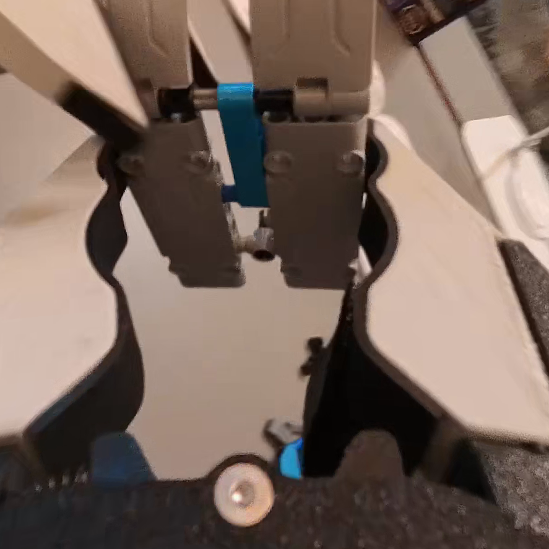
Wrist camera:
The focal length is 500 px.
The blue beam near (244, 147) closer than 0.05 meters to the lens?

no

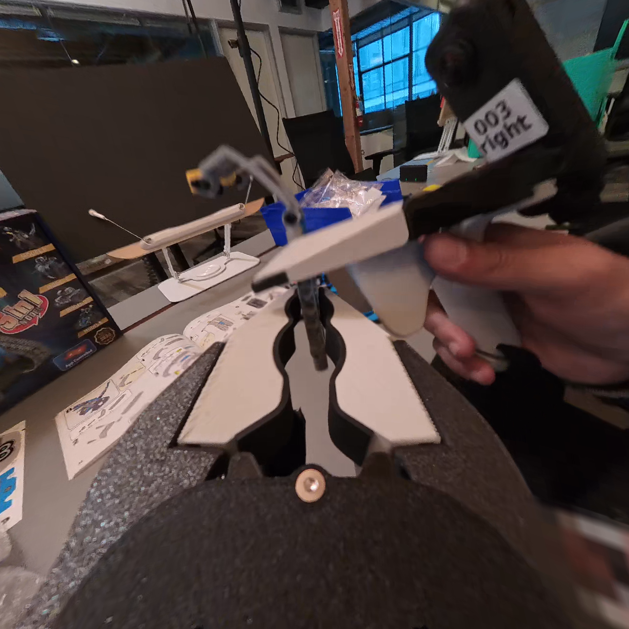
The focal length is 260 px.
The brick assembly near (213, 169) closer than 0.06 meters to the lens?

no

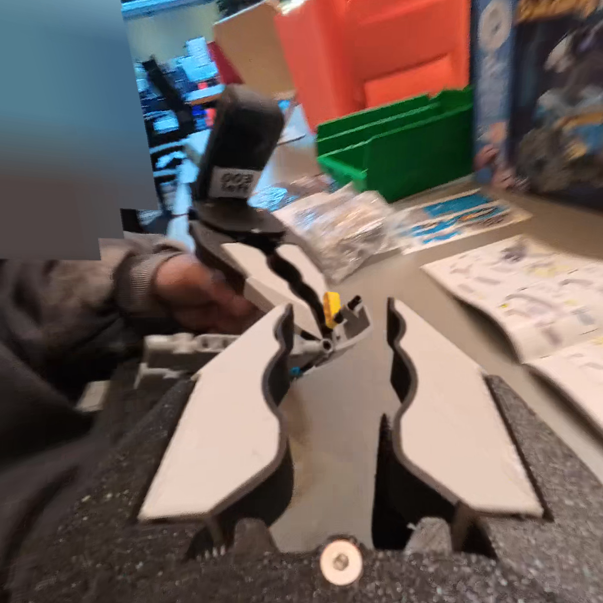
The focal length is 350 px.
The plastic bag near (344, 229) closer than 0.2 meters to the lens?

no

